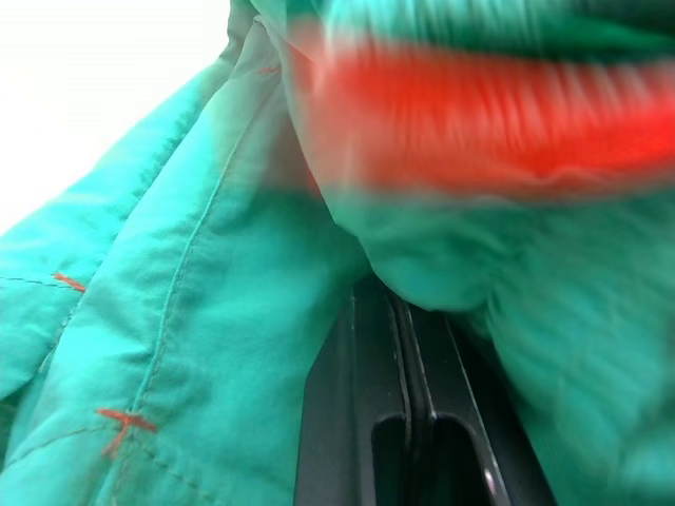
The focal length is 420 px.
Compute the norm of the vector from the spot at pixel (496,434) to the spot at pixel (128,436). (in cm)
~5.7 cm.
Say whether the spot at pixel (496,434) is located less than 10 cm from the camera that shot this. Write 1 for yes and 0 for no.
1
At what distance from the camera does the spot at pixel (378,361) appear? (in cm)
~6.3 cm.
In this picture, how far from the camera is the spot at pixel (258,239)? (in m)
~0.092 m.
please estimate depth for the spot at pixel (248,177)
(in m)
~0.096 m.
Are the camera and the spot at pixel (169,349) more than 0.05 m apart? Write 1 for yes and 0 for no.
1
